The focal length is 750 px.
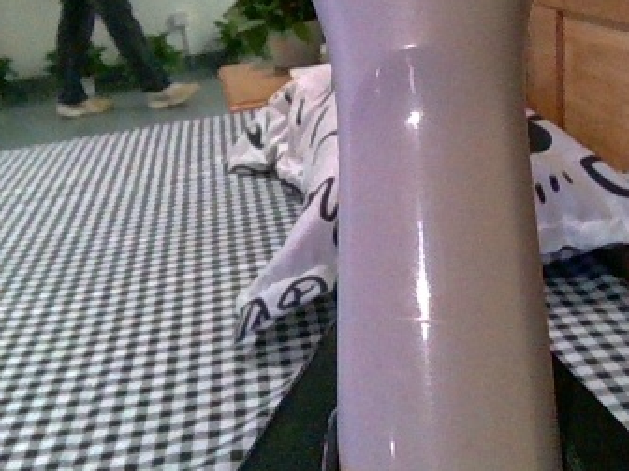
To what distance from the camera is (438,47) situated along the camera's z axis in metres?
0.089

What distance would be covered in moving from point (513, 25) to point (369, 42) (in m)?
0.019

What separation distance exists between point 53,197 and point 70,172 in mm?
126

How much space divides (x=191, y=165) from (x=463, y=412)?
1.285 metres

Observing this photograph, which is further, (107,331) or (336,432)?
(107,331)

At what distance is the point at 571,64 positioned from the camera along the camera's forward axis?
29.67 inches

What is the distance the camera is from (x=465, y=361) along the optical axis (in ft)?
0.250

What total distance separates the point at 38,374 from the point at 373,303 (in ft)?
2.456

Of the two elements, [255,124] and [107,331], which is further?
[255,124]

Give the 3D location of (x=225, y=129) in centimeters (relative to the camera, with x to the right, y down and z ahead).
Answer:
(-17.9, -21.6, 152.0)

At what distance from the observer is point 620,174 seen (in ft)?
2.272

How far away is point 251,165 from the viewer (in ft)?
3.892

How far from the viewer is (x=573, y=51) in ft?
2.449

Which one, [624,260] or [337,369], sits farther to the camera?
[624,260]

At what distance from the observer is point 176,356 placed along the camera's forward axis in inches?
29.81

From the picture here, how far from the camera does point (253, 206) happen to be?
1103 mm

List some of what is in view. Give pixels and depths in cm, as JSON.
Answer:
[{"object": "pale brush handle", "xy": [429, 99], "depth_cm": 8.7}]

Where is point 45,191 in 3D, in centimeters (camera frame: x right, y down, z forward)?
(-46.6, -7.8, 132.5)
